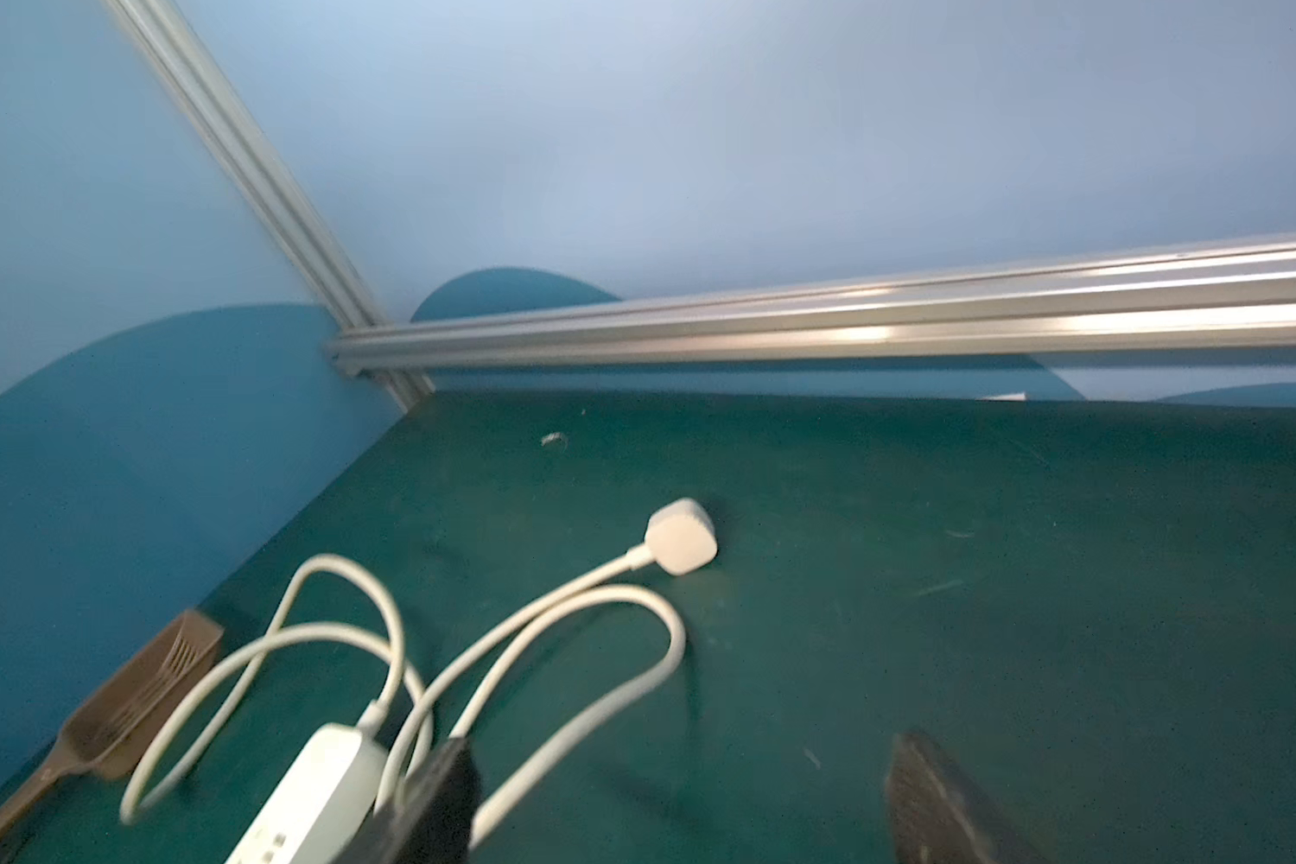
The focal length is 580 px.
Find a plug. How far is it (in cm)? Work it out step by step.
Location: (679, 538)
Edge pixels: (664, 506), (695, 569)
Size in the image = sqrt((695 - 664)^2 + (569 - 506)^2) = 70 px
Real size: about 3.8 cm
Depth = focal length * real size / size in the image = 580 * 3.8 / 70 = 31.5 cm
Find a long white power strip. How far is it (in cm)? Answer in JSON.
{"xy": [310, 816], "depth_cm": 27.6}
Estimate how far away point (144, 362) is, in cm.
51.7
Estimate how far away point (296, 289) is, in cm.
61.0
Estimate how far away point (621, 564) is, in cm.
34.3
